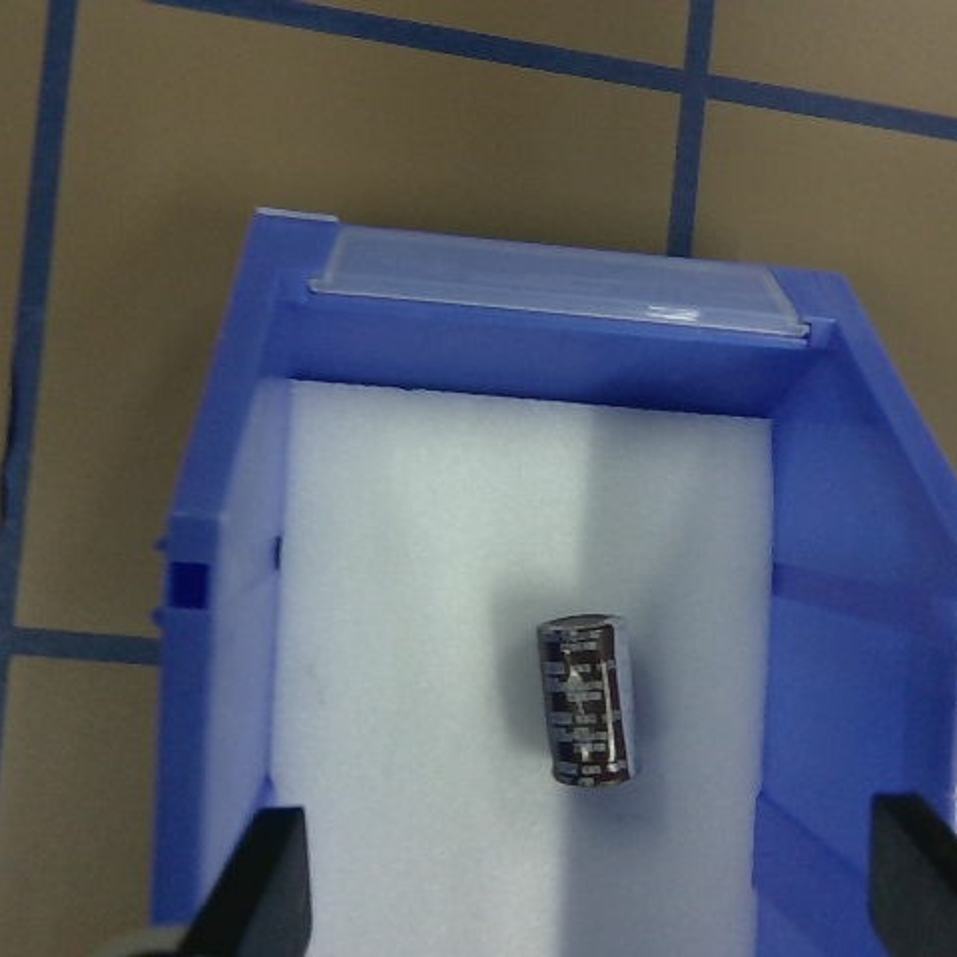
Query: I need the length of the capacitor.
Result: 5.7 centimetres
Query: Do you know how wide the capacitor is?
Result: 2.9 centimetres
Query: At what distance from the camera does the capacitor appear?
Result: 30.5 centimetres
